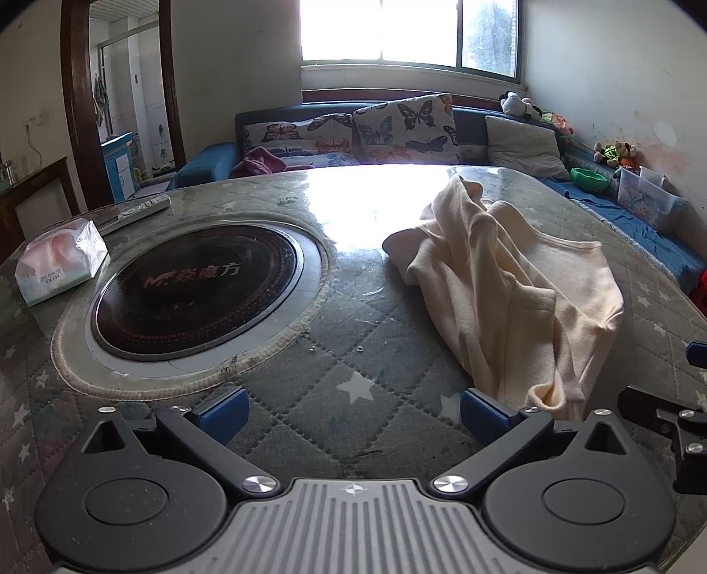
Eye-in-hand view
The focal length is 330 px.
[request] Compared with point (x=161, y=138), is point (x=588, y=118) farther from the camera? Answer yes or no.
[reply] No
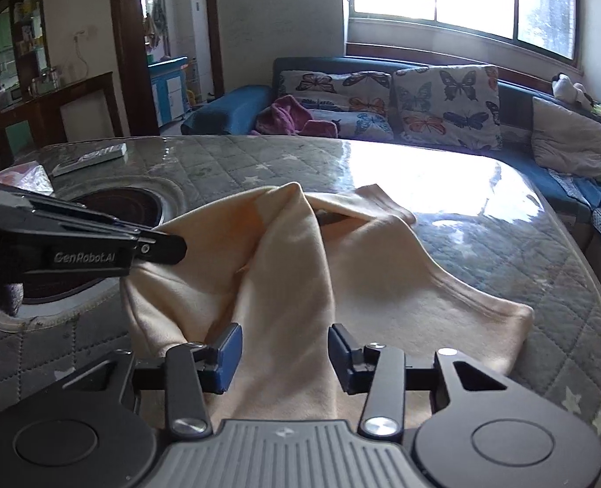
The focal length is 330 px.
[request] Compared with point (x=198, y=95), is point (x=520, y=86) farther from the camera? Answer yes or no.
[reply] No
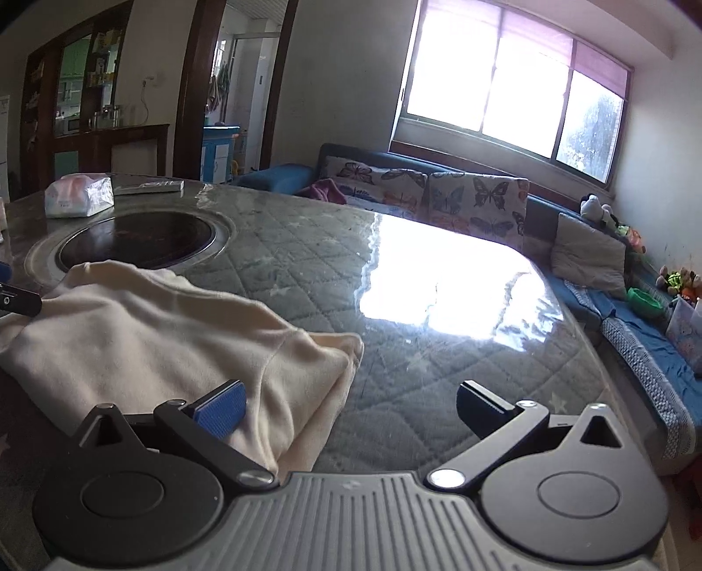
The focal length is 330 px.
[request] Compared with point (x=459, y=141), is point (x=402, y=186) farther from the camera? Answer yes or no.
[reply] No
